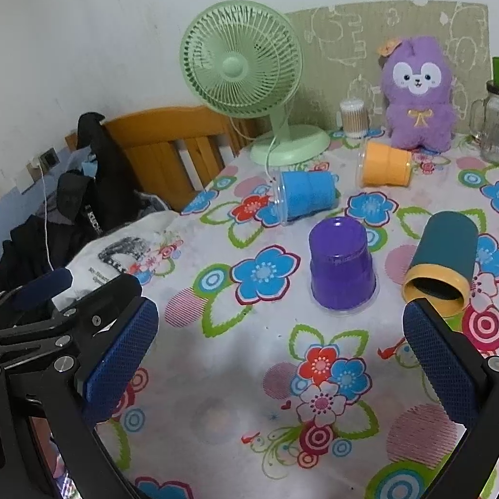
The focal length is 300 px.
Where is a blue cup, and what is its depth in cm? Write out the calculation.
Position in the image: (302, 193)
Endpoints: (302, 171), (308, 214)
Size in the image = √((308 − 302)² + (214 − 171)²) = 43 px
Real size ≈ 6.0 cm
Depth = focal length × real size / size in the image = 300 × 6.0 / 43 = 41.9 cm
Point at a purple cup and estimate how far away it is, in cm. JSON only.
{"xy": [342, 263], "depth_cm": 24.9}
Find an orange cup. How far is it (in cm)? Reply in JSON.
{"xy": [382, 165], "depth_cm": 40.8}
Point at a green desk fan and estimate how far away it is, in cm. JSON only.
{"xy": [240, 52], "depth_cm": 41.6}
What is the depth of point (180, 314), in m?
0.329
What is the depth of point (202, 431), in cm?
20.9
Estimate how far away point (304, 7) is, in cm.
50.7
